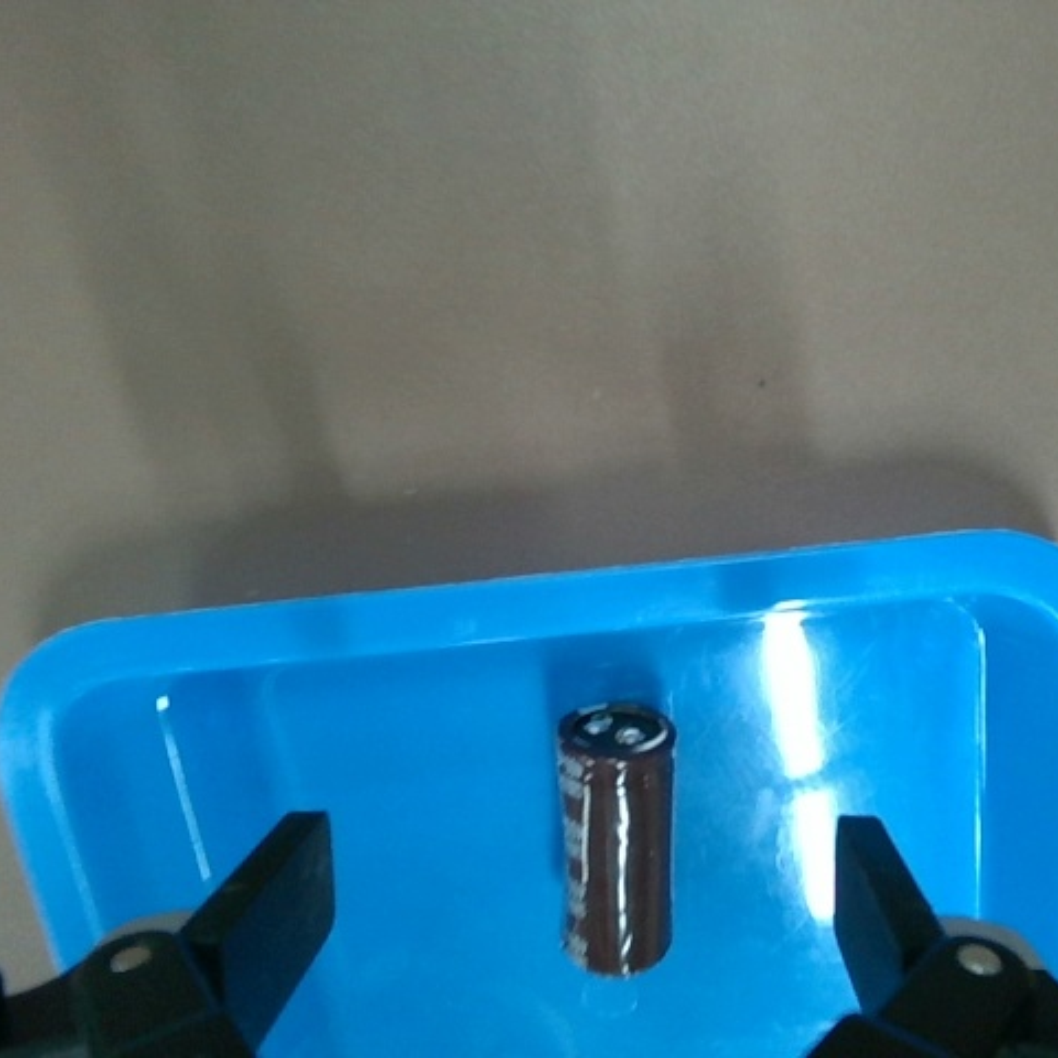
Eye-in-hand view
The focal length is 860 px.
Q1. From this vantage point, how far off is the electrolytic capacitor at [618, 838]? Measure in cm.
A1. Depth: 20.1 centimetres.

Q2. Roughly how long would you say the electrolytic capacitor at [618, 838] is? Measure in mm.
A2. That's around 67 millimetres.

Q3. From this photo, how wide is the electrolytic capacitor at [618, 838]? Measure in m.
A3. Probably around 0.025 metres.

